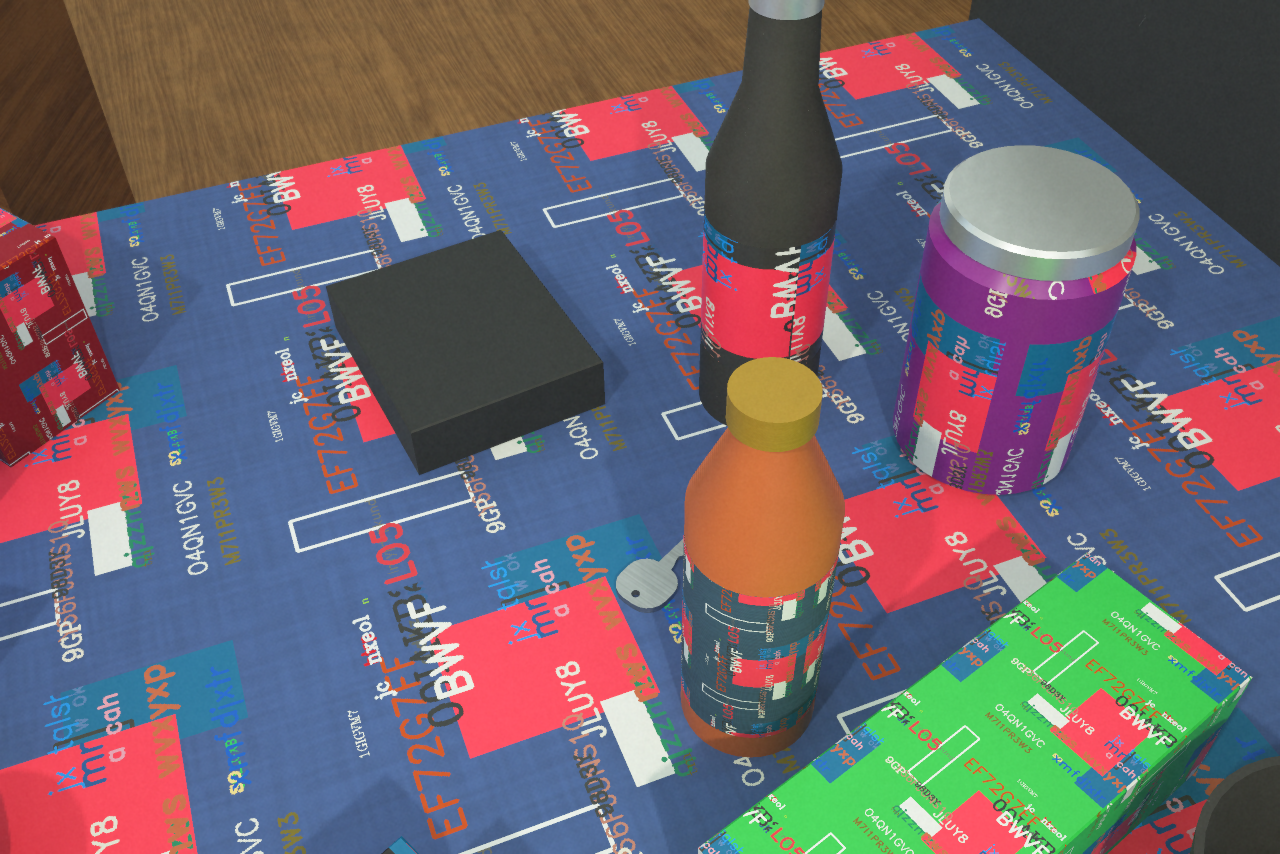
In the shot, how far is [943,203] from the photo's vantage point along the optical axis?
1.738ft

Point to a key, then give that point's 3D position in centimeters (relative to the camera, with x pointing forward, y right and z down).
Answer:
(650, 582), at (56.3, 0.5, 6.9)

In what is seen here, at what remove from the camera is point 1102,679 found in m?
0.450

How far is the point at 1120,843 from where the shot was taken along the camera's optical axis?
47.8cm

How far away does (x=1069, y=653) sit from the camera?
45.8cm

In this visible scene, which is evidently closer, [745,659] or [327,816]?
[745,659]

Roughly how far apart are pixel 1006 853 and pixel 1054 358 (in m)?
0.217

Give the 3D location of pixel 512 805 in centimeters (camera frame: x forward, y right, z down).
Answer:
(49.2, -5.0, 14.7)

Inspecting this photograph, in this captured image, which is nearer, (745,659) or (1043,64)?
(745,659)

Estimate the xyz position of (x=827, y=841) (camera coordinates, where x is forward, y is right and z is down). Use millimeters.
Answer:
(408, 61, 134)

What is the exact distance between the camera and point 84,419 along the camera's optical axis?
64.4 centimetres

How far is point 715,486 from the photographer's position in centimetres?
41.7

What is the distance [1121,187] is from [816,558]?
0.228m

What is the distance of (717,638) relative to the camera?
0.455 m

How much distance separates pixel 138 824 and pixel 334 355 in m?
0.270

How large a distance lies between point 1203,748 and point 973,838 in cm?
12.4

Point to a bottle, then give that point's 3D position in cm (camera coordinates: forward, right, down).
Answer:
(759,564), at (41.7, 3.9, 4.5)

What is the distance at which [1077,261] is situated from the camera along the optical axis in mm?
500

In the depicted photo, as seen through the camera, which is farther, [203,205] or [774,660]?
[203,205]
